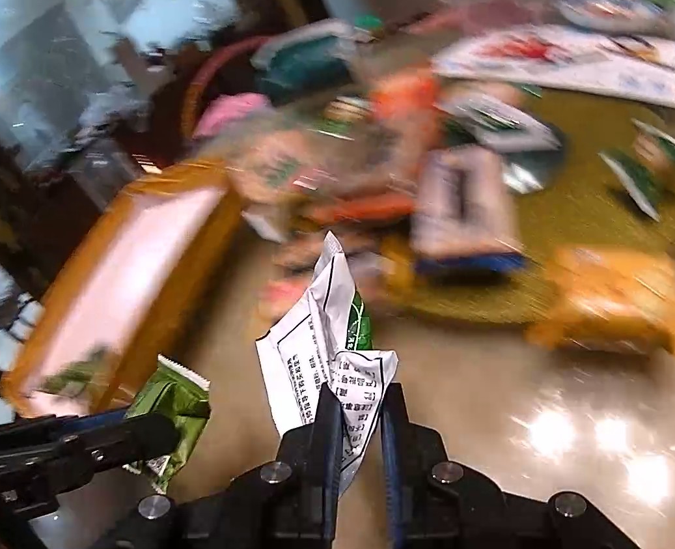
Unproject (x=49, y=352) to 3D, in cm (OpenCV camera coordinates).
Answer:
(-33.6, 8.6, 37.3)

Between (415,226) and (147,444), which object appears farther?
(415,226)

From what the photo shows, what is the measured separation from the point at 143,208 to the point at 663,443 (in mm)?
583

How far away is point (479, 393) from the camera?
0.203 metres

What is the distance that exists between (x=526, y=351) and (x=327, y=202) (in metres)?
0.154

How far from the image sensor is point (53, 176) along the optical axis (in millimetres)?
1075

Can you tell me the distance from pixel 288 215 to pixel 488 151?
150 millimetres

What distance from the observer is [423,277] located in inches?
9.86

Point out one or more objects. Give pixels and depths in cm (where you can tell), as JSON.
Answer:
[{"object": "orange cracker bag", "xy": [619, 300], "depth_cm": 14.5}, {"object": "orange-rimmed tray", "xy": [131, 215], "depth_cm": 48.5}, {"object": "green snack packet", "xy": [170, 404], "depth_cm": 16.4}, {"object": "round gold mat", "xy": [580, 202], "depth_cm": 23.5}, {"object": "white printed packet", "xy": [333, 333]}]

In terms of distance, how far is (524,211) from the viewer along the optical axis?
0.252 m

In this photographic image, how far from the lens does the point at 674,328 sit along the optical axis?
13.0cm

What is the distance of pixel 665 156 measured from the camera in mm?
182

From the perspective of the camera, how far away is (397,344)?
24.9cm

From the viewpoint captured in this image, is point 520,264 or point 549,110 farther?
point 549,110

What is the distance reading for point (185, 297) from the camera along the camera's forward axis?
30.0cm

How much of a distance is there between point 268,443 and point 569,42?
1.833 feet

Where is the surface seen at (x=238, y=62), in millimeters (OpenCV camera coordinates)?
(-396, -831, 1385)

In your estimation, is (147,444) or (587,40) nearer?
(147,444)
